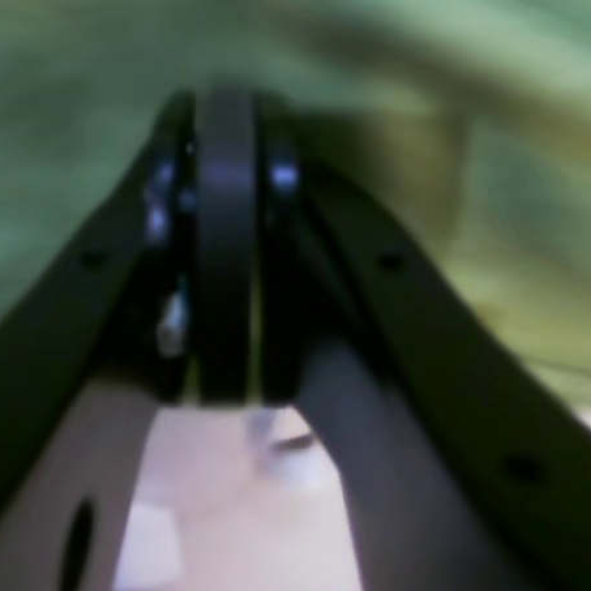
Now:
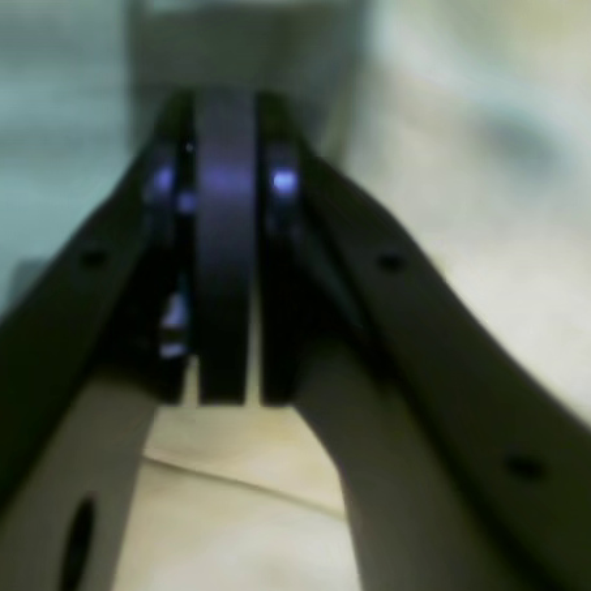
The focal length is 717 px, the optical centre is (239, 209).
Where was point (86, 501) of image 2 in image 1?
on the gripper
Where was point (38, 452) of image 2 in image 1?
on the gripper
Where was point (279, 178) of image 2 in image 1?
on the gripper
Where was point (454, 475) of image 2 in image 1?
on the gripper
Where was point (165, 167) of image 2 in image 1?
on the gripper
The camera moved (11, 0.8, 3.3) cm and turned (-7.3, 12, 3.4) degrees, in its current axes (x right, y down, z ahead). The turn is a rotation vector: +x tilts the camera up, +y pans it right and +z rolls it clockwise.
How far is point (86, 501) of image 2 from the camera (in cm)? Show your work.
In image 1: it moves with the camera, so can't triangulate
Estimated depth ≈ 7.1 cm
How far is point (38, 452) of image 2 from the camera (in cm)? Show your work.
In image 1: it moves with the camera, so can't triangulate
Estimated depth ≈ 5.8 cm
